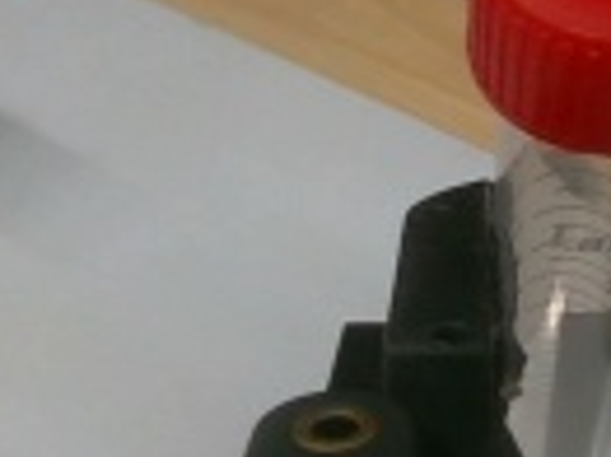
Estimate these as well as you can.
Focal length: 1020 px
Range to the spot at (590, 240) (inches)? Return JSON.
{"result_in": 2.8}
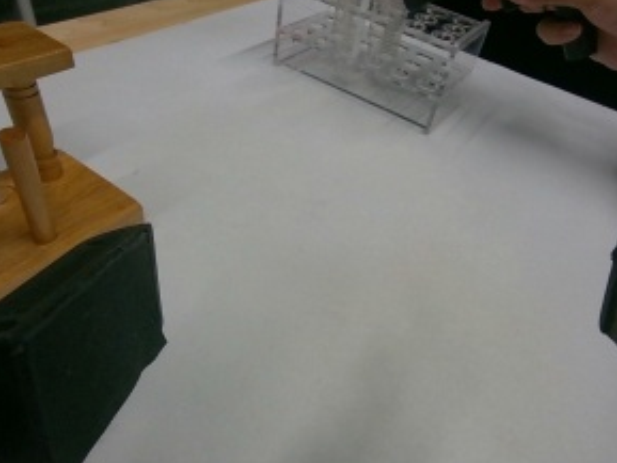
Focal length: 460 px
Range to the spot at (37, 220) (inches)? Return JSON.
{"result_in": 8.1}
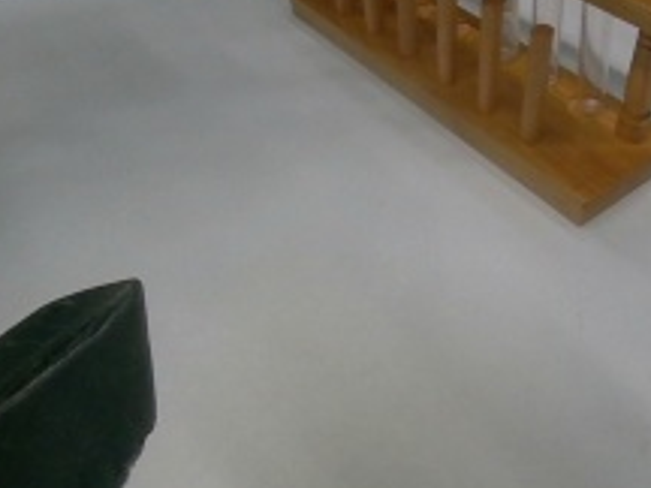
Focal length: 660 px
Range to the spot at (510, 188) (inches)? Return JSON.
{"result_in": 11.8}
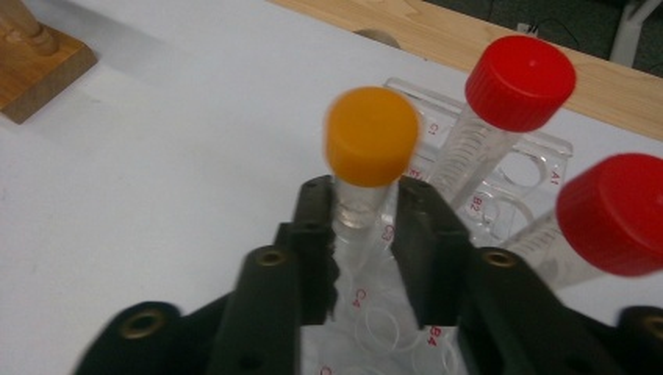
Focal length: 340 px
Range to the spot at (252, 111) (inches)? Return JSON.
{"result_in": 8.9}
